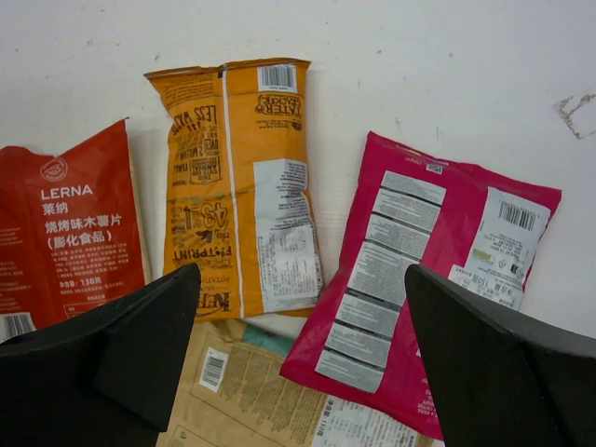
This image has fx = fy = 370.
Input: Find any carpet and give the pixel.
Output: Not in view
